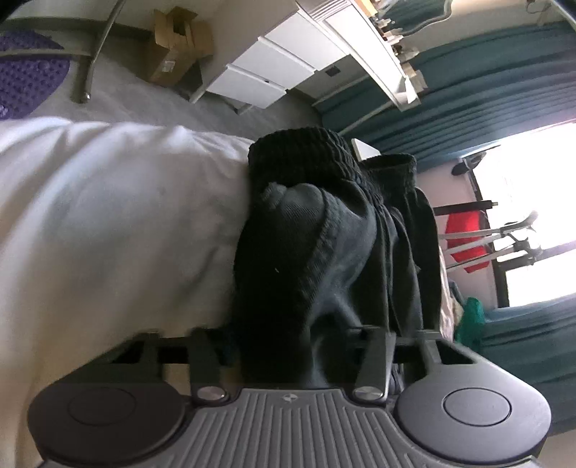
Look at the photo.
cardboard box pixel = 173,47
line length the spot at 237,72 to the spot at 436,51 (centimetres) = 160.6
